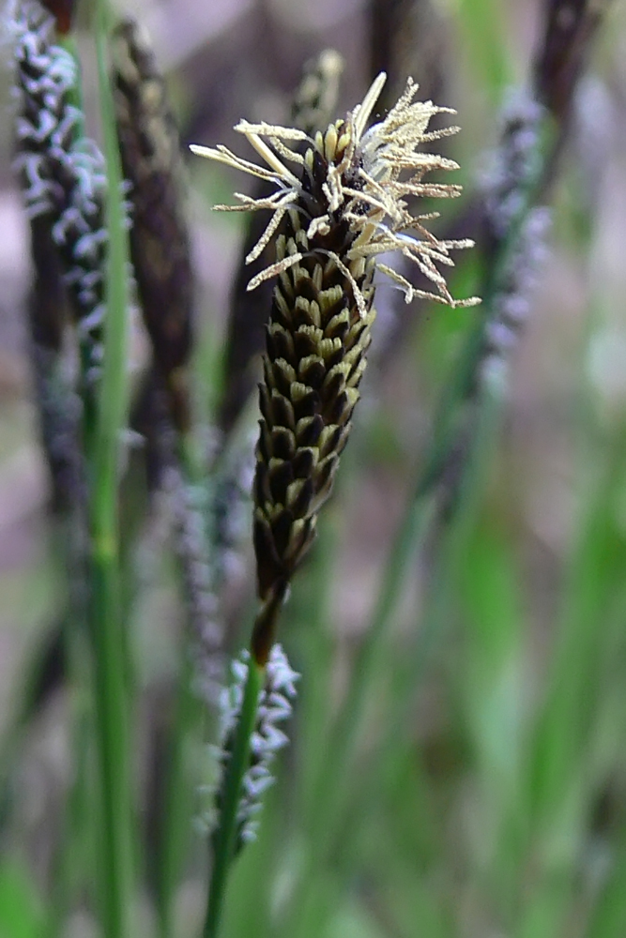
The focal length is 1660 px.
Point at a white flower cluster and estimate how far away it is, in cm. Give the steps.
Location: (503, 223)
Edge pixels: (503, 381), (523, 91)
Size in the image = sqrt((523 - 503)**2 + (381 - 91)**2) = 291 px
Actual size ~ 1.5 cm
Depth = focal length * actual size / size in the image = 1660 * 1.5 / 291 = 8.6 cm
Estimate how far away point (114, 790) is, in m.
0.08
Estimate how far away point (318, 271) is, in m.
0.06
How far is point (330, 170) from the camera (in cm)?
5.7
